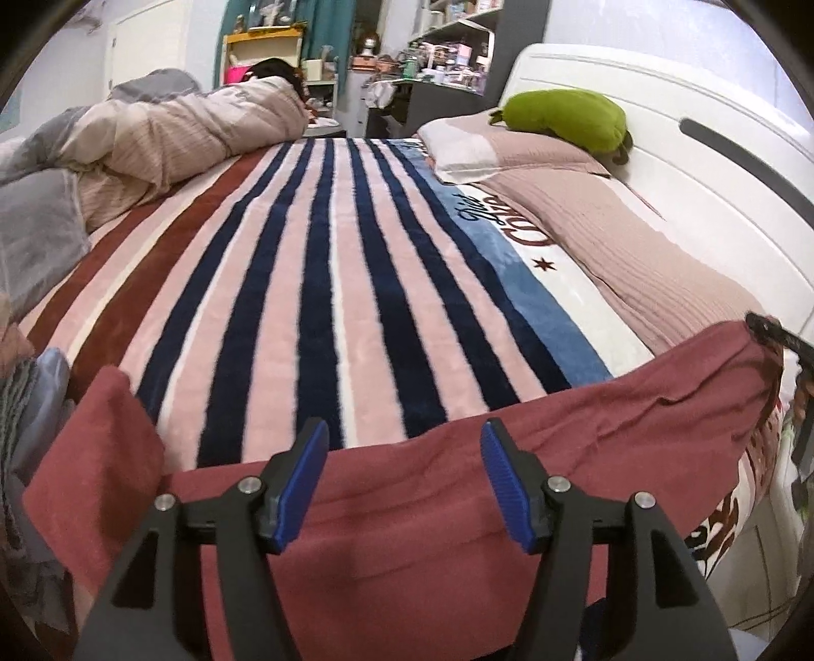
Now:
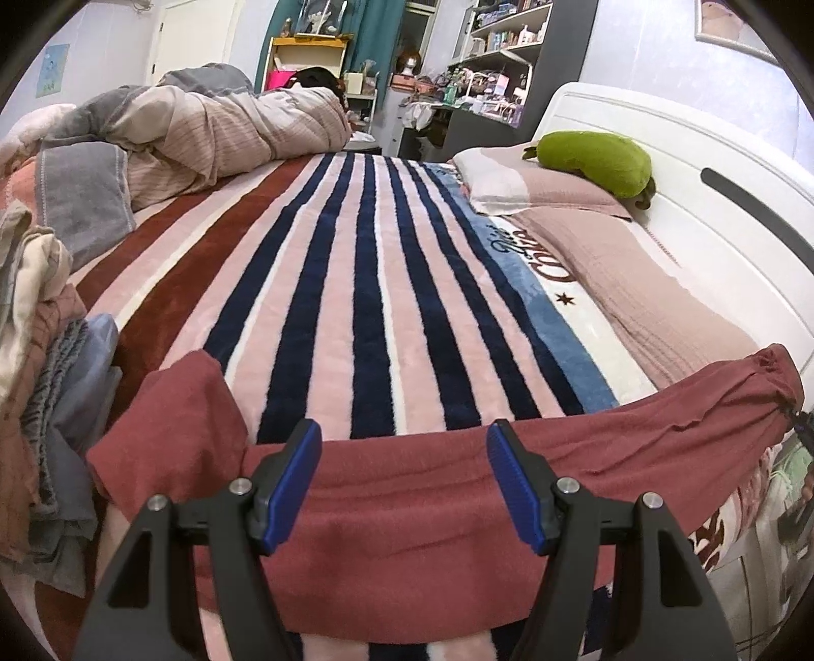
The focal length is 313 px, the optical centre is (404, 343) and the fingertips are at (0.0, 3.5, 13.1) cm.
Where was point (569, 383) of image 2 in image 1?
[553, 360]
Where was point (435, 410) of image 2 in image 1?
[391, 411]
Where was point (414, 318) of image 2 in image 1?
[368, 304]
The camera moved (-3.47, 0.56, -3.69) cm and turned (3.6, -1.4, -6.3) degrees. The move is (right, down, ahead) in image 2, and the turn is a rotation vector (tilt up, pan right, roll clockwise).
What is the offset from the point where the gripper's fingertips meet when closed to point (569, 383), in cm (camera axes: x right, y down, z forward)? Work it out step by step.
Same point in image 1: (553, 360)
Lens distortion: too large to triangulate
Depth by eye ≈ 30.7 cm
Right of the camera ≈ 18.1 cm
Down from the camera ≈ 4.5 cm
Offset = (right, down, depth) - fingertips = (18.1, 4.5, 30.7) - (0.0, 3.5, 13.1) = (18.1, 1.0, 17.6) cm
Between the fingers? no
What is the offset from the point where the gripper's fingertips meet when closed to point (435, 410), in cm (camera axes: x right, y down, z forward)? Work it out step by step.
Same point in image 1: (391, 411)
Lens distortion: small
With the camera's turn undone = (391, 411) rotated by (-3.6, 1.4, 6.3) degrees = (390, 430)
Shift in x = 390 - 435 = -45 px
Pixels from centre = 390 - 404 = -14 px
Depth = (focal length · move right - pixels from centre · move ahead) / shift = (313 · (-3.47) - (-14) · (-3.69)) / (-45) = (-1086.11 - 51.66) / (-45) = -1137.77 / (-45) = 25.3 cm
Right of the camera = (x - centre x) · depth / focal length = (435 - 404) · 25.3 / 313 = 2.5 cm
Down from the camera = (y - centre y) · depth / focal length = (410 - 343) · 25.3 / 313 = 5.4 cm
Offset = (right, down, depth) - fingertips = (2.5, 5.4, 25.3) - (0.0, 3.5, 13.1) = (2.5, 1.9, 12.2) cm
Between the fingers? no
